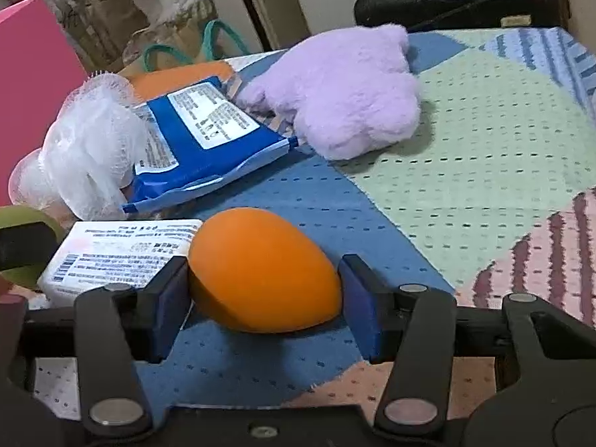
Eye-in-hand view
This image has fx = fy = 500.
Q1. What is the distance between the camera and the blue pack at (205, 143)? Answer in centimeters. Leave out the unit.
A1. 24.9

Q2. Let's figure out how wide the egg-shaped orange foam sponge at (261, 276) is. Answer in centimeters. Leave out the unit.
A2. 4.1

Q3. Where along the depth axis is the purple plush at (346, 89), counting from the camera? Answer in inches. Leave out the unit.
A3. 8.6

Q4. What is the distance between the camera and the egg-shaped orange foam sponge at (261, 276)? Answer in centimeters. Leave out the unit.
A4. 13.4

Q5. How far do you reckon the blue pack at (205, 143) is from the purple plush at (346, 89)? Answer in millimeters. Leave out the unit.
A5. 76

